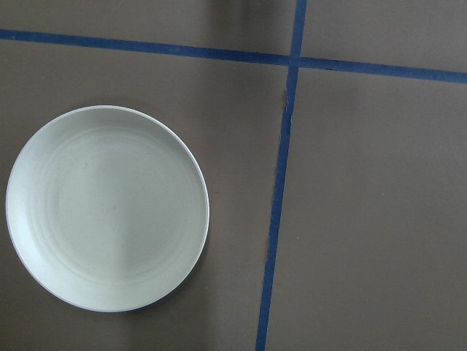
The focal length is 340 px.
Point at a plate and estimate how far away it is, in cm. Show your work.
Position in the image: (107, 202)
Edge pixels: (107, 106), (107, 311)
Apparent span = 311 − 106 = 205 px
True span ≈ 20.8 cm
Depth = focal length × true span ÷ apparent span = 340 × 20.8 ÷ 205 = 34.5 cm
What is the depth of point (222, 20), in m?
0.34
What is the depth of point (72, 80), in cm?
35.1
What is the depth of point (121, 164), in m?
0.35
